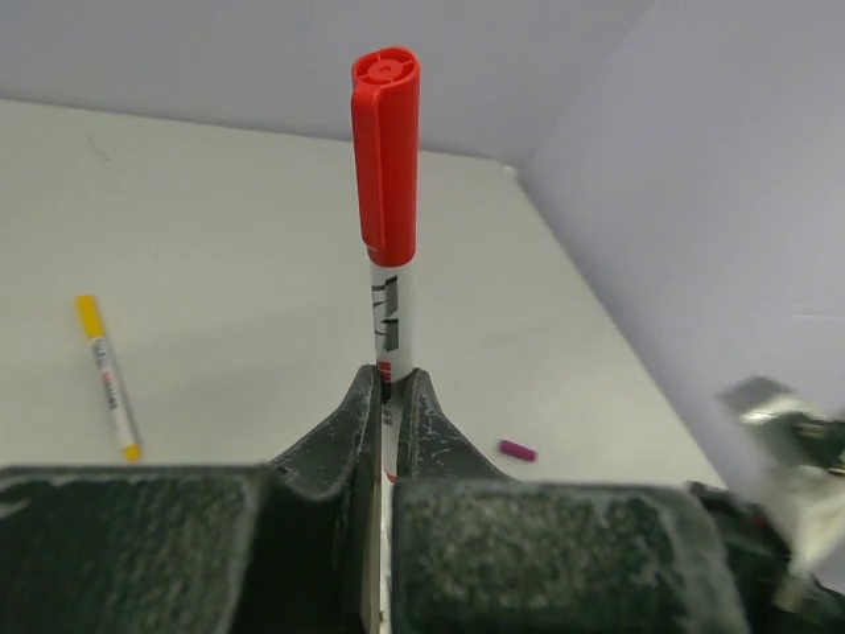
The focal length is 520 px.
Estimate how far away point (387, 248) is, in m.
0.113
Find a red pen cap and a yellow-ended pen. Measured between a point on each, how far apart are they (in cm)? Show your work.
Red pen cap: at (386, 75), depth ≈ 8.9 cm
Yellow-ended pen: at (86, 304), depth ≈ 39.8 cm
Difference across the image ≈ 25.6 cm
Depth difference = 39.8 - 8.9 = 30.9 cm
Distance = √(difference across the image² + depth difference²) = √(25.6² + 30.9²) = 40.1 cm
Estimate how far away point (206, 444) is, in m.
0.388
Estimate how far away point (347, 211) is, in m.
0.626
